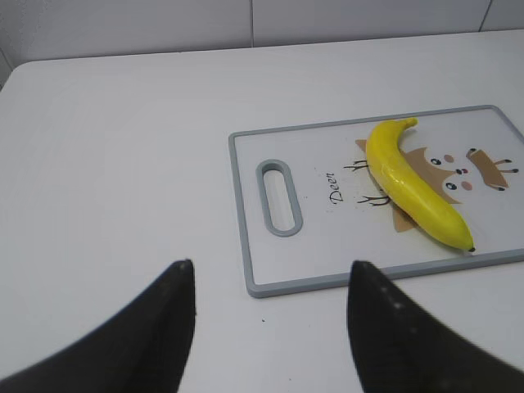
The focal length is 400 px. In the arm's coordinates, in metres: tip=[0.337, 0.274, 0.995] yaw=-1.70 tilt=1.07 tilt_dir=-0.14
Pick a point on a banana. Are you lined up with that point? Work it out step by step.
Banana: at (413, 185)
Spot straight below the gripper: below the picture
Offset right in the picture ≈ 0.154 m
Offset up in the picture ≈ 0.219 m
Picture right, in the arm's axes = (cos(yaw), sin(yaw)) = (cos(-1.70), sin(-1.70)) = (-0.129, -0.992)
Picture up, in the arm's axes = (-sin(yaw), cos(yaw)) = (0.992, -0.129)
Move = offset right × picture right + offset up × picture up = 0.154 × (-0.129, -0.992) + 0.219 × (0.992, -0.129) = (0.197, -0.181) m
Goal = tip + move = (0.337, 0.274) + (0.197, -0.181) = (0.534, 0.093) m
Distance to move = √(0.197² + (-0.181)²) = 0.268 m
Lined up (within 0.02 m)? 0.268 ≥ 0.02, so no
